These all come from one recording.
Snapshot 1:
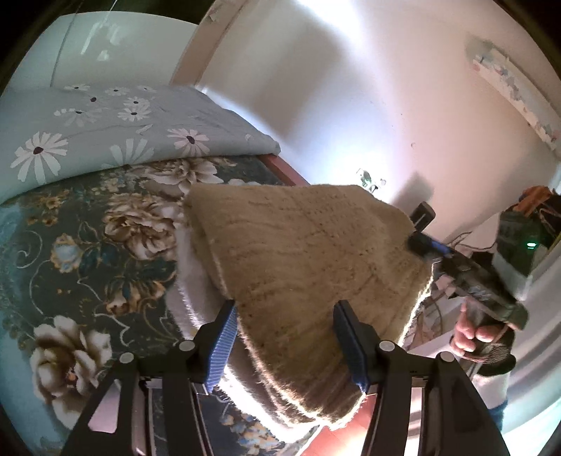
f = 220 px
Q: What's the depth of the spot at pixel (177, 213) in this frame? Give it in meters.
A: 0.41 m.
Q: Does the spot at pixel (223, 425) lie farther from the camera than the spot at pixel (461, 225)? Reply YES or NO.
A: NO.
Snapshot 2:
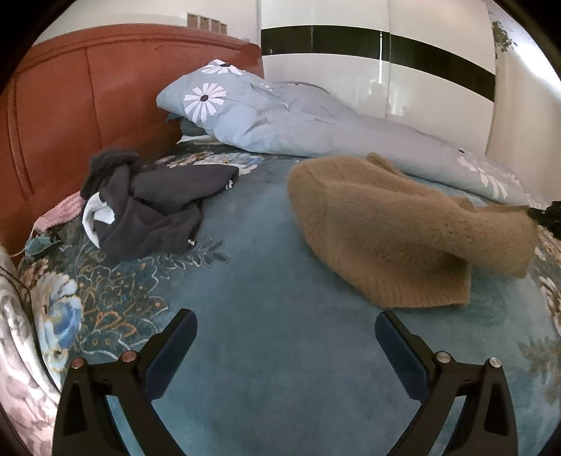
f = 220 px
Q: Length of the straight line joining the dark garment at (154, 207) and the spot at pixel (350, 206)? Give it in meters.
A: 0.27 m.
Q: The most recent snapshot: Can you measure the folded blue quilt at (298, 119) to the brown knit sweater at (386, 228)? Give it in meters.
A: 0.62 m.
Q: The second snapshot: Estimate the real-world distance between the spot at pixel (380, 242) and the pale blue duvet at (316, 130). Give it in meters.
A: 0.51 m.
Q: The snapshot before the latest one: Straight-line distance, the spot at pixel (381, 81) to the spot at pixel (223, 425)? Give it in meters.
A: 2.11 m.
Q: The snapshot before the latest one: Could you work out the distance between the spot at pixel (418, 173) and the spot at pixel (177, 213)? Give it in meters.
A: 1.65 m.
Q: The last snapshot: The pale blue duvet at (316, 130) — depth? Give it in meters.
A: 0.57 m.
